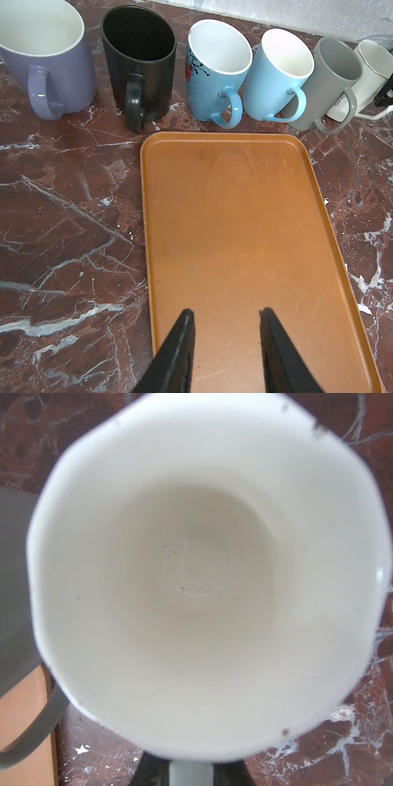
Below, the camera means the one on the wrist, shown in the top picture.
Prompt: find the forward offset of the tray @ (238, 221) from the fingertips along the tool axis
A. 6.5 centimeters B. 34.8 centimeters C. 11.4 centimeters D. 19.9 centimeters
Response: D

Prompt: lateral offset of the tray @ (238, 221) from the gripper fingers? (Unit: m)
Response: 0.018 meters to the right

